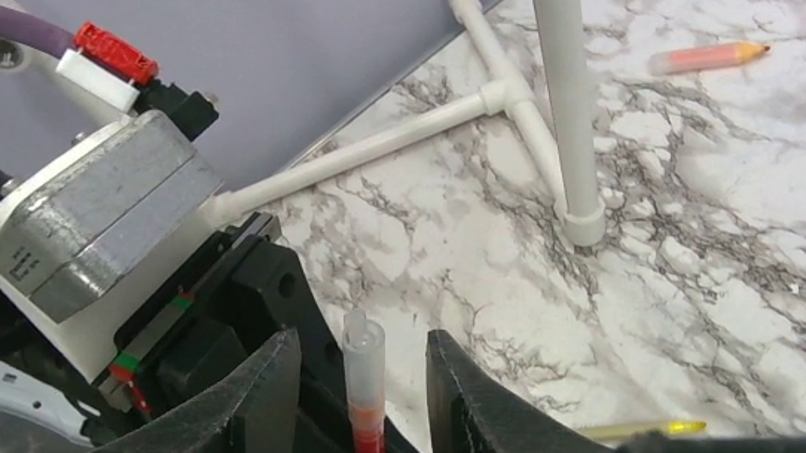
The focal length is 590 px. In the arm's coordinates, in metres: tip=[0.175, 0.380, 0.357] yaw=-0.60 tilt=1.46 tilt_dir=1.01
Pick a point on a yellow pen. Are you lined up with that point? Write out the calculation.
Yellow pen: pixel (678, 427)
Where the gripper would land, going straight down: (365, 348)
Gap right in the image ≈ 0.117 m
Gap up in the image ≈ 0.067 m, after correcting for the viewing angle (in raw pixels, the point is below the landing spot)
Image right, in the arm's axes = (cos(yaw), sin(yaw)) = (cos(-0.60), sin(-0.60)) = (0.825, -0.565)
Image up, in the arm's axes = (-sin(yaw), cos(yaw)) = (0.565, 0.825)
Move = gap right · image right + gap up · image up = 0.117 · (0.825, -0.565) + 0.067 · (0.565, 0.825) = (0.134, -0.011) m
New position = tip + move = (0.175, 0.380) + (0.134, -0.011) = (0.309, 0.369) m
Length of the move = √(0.134² + (-0.011)²) = 0.134 m
Lined up (within 0.02 m)? 0.134 ≥ 0.02, so no
